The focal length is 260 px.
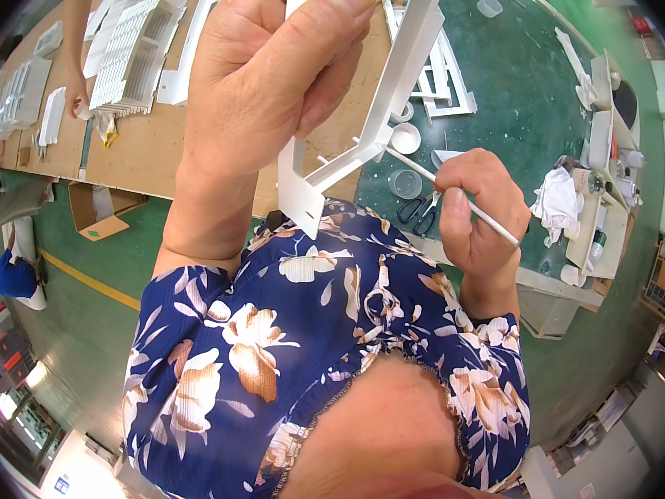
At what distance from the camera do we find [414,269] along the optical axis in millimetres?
250

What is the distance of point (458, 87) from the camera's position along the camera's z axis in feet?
1.51

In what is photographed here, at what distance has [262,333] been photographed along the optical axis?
161mm

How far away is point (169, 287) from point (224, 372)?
0.09 m

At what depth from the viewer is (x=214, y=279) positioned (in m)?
0.21

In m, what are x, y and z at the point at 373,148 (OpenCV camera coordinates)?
(0.039, -0.095, 0.227)

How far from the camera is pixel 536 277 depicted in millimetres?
636

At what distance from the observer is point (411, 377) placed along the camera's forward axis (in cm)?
15.7

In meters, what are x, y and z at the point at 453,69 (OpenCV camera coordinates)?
(0.286, -0.425, 0.442)

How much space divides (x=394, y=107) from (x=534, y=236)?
0.69 meters

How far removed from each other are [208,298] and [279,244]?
0.08 metres

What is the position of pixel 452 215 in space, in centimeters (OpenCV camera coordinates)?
(7.6, -2.2, 14.8)

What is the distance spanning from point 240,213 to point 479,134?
60.0cm

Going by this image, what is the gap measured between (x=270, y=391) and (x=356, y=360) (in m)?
0.06

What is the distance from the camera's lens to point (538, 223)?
1.902 ft

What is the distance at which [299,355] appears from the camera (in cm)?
15.4

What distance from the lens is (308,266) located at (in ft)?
0.69
